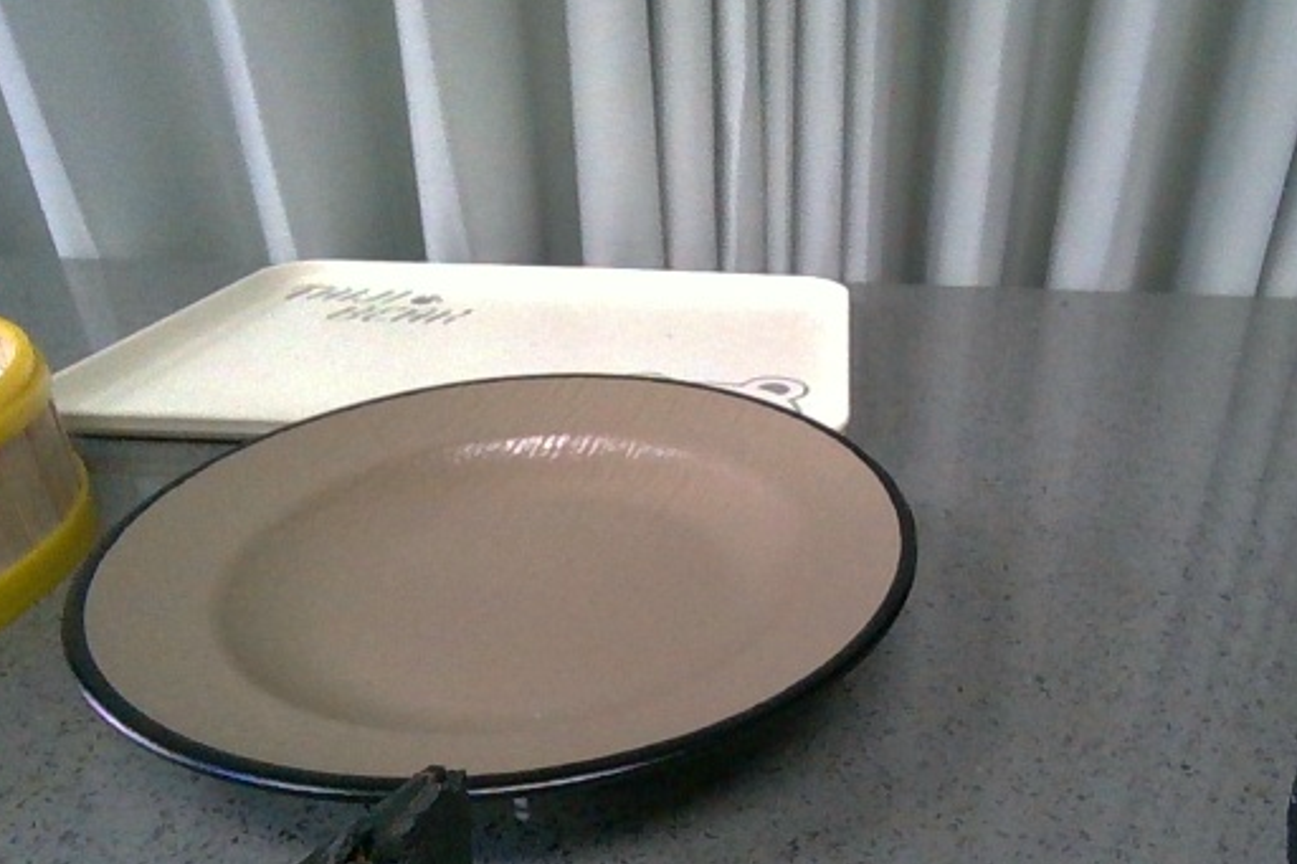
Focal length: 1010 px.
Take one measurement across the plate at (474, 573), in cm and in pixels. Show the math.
Real span ≈ 21.1 cm
Edge pixels: (67, 648), (912, 527)
Apparent span = √((912 − 67)² + (648 − 527)²) = 854 px
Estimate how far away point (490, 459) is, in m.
0.363
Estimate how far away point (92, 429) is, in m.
0.460
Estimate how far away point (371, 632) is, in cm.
29.4
